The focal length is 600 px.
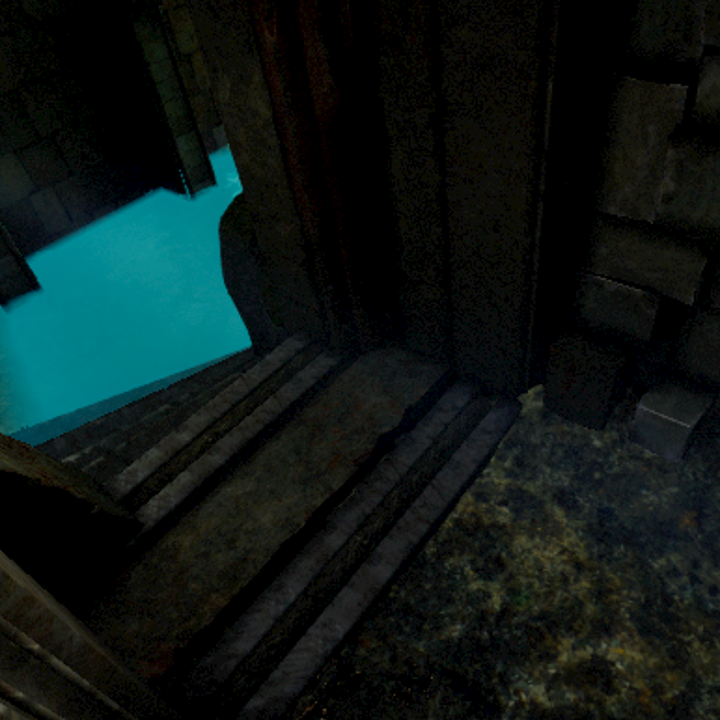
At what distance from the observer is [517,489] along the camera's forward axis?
337 cm

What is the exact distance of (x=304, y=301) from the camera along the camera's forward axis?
423cm

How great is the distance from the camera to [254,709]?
2663mm

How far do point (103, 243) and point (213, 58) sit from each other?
25.2 feet

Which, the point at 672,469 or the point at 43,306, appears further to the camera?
the point at 43,306

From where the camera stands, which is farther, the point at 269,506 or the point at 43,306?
the point at 43,306

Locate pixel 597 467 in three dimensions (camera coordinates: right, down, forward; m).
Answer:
(1.36, 0.61, 3.27)

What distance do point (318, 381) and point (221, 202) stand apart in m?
7.64

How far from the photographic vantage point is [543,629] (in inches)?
108

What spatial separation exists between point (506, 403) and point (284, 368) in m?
1.60

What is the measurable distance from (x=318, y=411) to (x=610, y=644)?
214 cm

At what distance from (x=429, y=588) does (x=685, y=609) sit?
1.24 meters

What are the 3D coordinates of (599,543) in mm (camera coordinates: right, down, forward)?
(1273, 972, 3034)

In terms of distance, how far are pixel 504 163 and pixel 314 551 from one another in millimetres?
2184

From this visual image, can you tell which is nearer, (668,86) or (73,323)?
(668,86)

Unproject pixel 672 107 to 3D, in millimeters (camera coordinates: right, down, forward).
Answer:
(1288, -1039, 2367)

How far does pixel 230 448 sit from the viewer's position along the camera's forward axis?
380cm

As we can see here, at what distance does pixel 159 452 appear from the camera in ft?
12.7

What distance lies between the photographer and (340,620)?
289 centimetres

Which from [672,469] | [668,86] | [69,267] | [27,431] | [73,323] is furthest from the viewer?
[69,267]

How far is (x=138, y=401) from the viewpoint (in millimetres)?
6528

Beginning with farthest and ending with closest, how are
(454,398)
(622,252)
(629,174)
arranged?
(454,398) → (622,252) → (629,174)

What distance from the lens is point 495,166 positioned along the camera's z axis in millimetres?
2806
